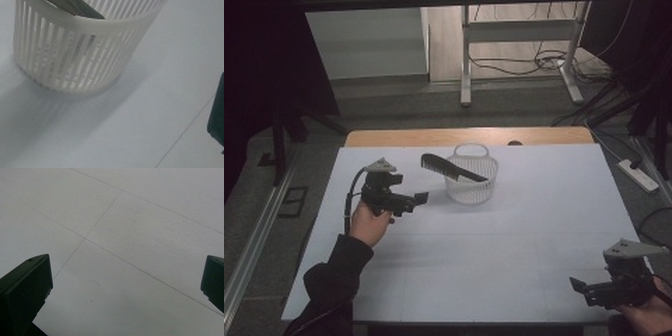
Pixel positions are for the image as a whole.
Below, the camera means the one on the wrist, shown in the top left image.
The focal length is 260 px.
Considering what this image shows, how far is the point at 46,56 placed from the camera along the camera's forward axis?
20.9 cm

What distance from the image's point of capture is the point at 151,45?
0.343 metres

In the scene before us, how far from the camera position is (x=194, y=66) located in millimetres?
348

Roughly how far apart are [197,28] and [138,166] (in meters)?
0.249

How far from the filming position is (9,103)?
21.8cm

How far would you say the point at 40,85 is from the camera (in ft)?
0.796

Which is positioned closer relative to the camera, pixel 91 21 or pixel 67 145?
pixel 91 21

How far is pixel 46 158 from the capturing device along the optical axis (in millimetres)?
201

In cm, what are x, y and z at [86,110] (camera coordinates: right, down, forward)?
(-2.4, 2.5, 24.5)

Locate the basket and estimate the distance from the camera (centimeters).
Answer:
(90, 33), 18.2 centimeters

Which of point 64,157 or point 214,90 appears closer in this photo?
point 64,157

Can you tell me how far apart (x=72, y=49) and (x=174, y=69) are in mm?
169

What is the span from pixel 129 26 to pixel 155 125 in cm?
11.2

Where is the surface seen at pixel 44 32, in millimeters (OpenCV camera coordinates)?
(-50, -38, 191)

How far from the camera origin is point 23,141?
20.2cm

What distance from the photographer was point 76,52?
20.0 centimetres

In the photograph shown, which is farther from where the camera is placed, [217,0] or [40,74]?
[217,0]

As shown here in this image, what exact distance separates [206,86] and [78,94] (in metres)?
0.160
